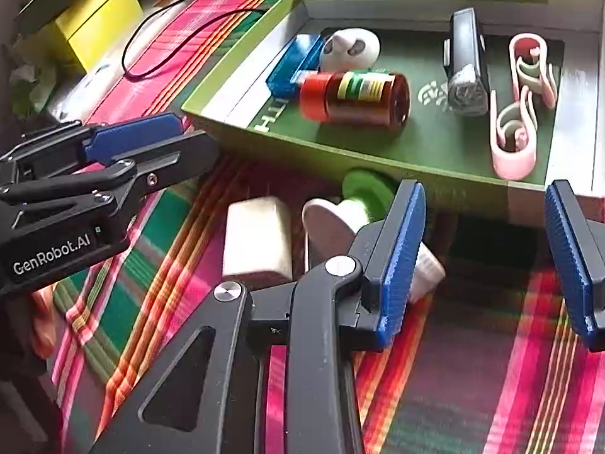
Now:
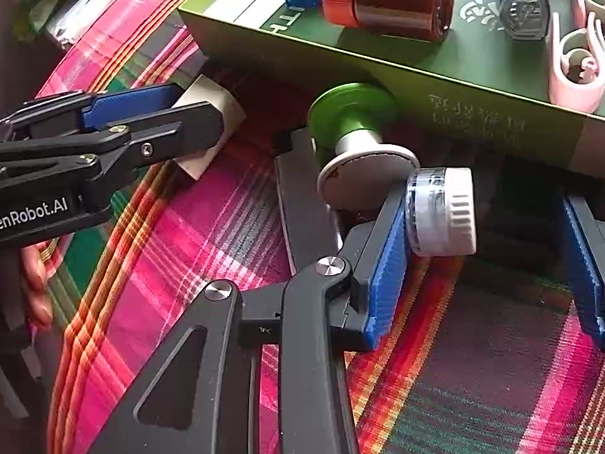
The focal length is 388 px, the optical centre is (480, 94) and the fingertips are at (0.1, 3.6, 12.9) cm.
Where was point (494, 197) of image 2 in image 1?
[451, 248]
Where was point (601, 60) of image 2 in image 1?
[530, 130]
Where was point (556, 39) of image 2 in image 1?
[494, 116]
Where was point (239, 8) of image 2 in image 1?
[230, 105]
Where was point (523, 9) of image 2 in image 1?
[466, 92]
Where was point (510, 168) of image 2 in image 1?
[463, 224]
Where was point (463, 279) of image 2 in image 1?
[432, 314]
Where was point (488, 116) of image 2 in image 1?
[438, 190]
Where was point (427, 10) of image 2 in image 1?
[385, 106]
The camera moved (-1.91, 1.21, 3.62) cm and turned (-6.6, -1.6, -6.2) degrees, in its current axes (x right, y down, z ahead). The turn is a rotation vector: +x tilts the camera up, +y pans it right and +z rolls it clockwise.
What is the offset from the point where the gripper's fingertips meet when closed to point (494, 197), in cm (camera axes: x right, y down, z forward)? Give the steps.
In image 1: (451, 248)
Lens distortion: small
With the camera's turn undone = (451, 248) rotated by (6.6, 1.6, 6.2) degrees = (449, 195)
Shift in x = 449 − 494 = -45 px
Pixels from centre = 449 − 480 = -31 px
Depth = (focal length × move right − pixels from centre × move ahead) / shift = (388 × (-1.91) − (-31) × 3.62) / (-45) = (-741.08 − (-112.22)) / (-45) = -628.86 / (-45) = 14.0 cm
Right of the camera = (x − centre x) × depth / focal length = (494 − 480) × 14.0 / 388 = 0.5 cm
Down from the camera = (y − centre y) × depth / focal length = (197 − 94) × 14.0 / 388 = 3.7 cm
Offset = (right, down, depth) − fingertips = (0.5, 3.7, 14.0) − (0.1, 3.6, 12.9) = (0.4, 0.1, 1.1) cm
Is that point where the fingertips would close? maybe
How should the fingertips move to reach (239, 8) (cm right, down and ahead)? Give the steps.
In image 1: (230, 105)
Lens distortion: too large to triangulate
Depth ≈ 19.9 cm
Right of the camera ≈ -14.7 cm
Down from the camera ≈ -5.2 cm
Offset = (right, down, depth) − fingertips = (-14.7, -5.2, 19.9) − (0.1, 3.6, 12.9) = (-14.8, -8.8, 7.0) cm
Is that point where the fingertips would close? no
